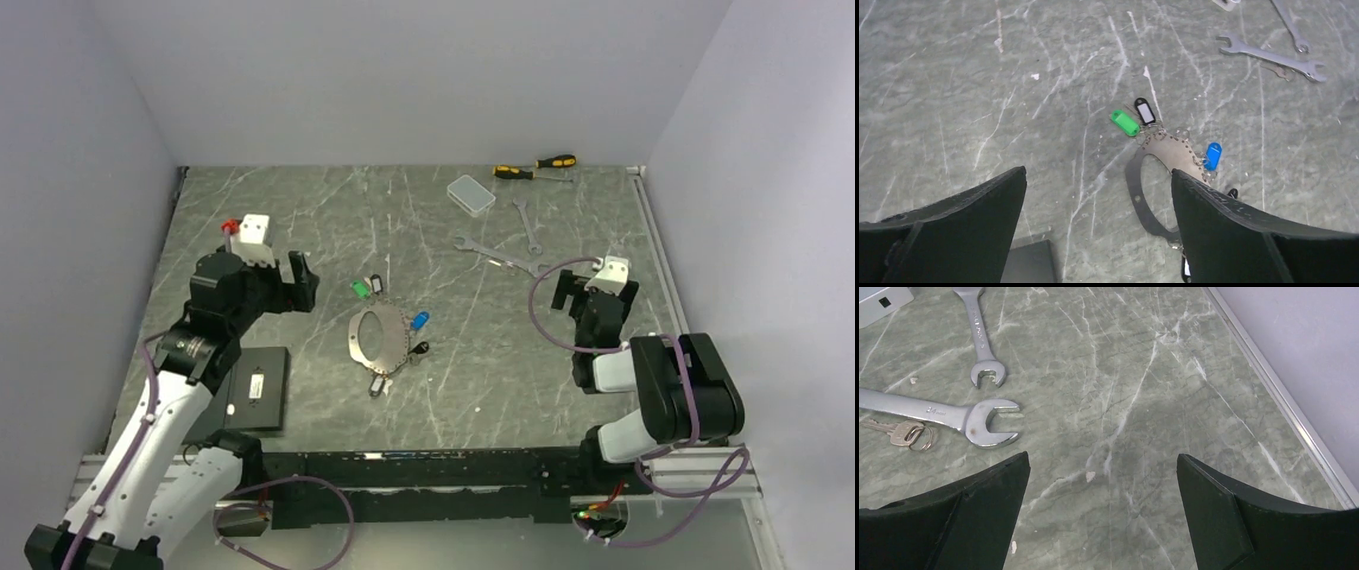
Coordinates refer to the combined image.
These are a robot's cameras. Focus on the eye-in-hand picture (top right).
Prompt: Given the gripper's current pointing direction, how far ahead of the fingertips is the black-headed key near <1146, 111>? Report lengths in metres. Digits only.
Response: 0.209

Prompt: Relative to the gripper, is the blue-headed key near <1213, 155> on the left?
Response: no

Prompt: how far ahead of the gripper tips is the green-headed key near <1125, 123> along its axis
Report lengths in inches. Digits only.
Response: 7.3

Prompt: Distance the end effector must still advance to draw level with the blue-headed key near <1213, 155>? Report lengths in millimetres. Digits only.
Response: 155

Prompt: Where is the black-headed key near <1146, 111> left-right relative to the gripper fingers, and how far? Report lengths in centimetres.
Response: 6.2 to the right

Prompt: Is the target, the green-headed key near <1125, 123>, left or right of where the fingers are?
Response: right

